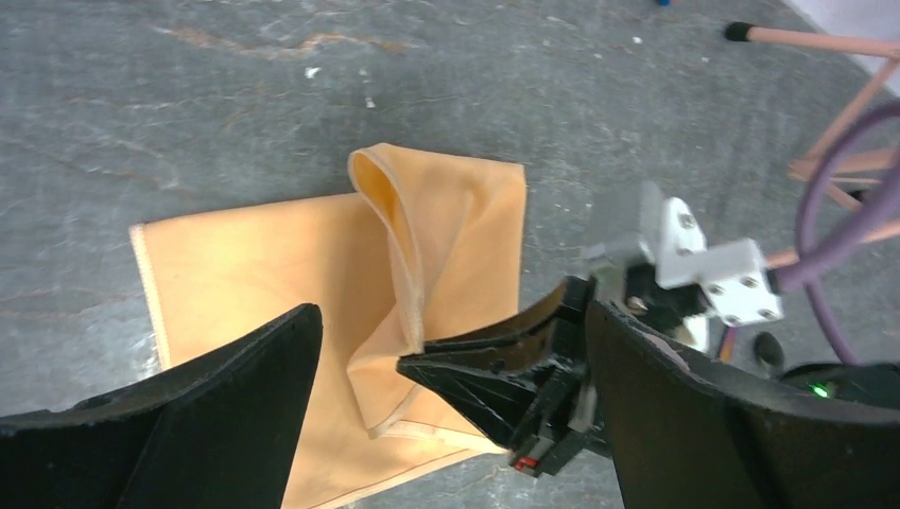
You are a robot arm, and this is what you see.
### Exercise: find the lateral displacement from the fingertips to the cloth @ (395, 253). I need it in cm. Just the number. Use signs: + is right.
-3.3

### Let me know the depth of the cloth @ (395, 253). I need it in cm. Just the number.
26.7

